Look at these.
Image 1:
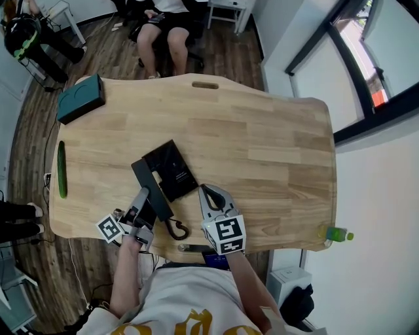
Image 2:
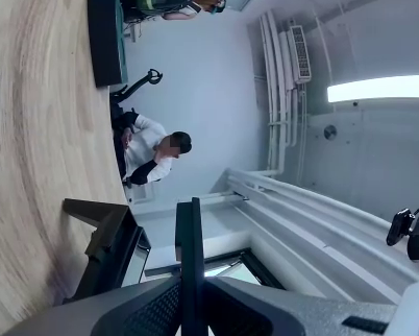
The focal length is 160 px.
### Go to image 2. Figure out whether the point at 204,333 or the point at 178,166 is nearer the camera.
Closer: the point at 204,333

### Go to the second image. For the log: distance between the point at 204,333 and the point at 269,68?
It's about 10.1 ft.

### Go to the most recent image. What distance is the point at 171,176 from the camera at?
That's 7.8 ft.

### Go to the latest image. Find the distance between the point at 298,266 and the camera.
It's about 3.3 ft away.

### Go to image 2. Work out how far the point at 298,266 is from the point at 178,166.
Roughly 6.6 ft in a straight line.

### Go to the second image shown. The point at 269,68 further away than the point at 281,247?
yes

